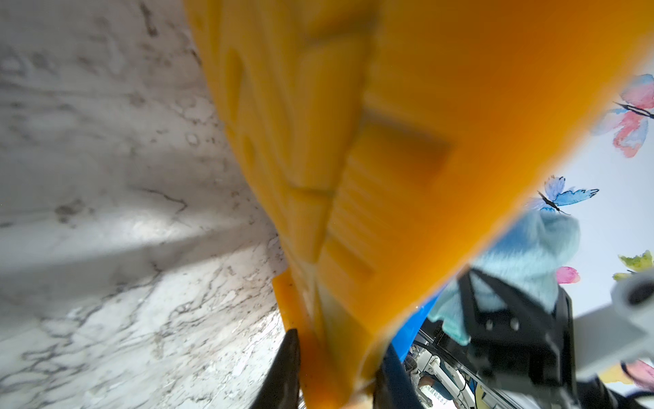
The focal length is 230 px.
To center on the cloth @ (539, 244), the arm must translate right.
The camera depth at the cloth @ (539, 244) is 18.3 centimeters.
